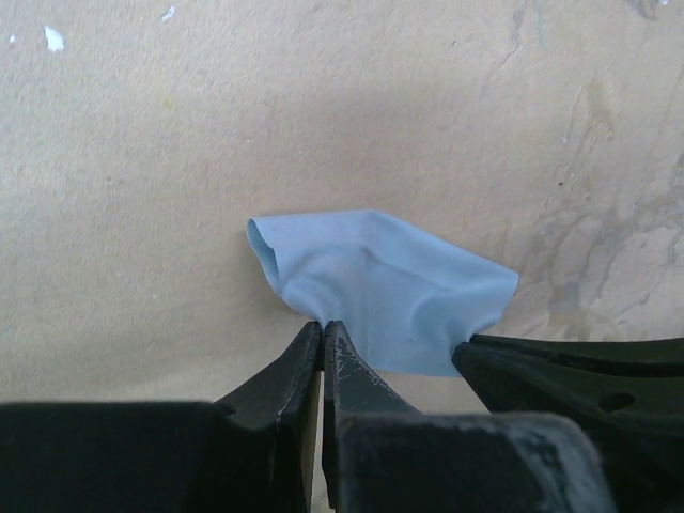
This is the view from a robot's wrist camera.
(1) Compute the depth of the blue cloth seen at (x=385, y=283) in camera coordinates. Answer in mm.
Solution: Its depth is about 167 millimeters.
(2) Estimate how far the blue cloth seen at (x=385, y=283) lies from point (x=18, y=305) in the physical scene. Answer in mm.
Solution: approx 132 millimeters
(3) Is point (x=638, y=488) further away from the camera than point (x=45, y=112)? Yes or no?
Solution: no
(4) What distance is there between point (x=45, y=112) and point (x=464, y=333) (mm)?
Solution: Roughly 174 millimeters in a straight line.
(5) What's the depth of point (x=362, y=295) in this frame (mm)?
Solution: Approximately 162 millimeters.
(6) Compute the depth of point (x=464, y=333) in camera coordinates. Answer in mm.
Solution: 176 millimeters from the camera.
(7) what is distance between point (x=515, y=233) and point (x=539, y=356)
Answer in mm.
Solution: My estimate is 87 millimeters.
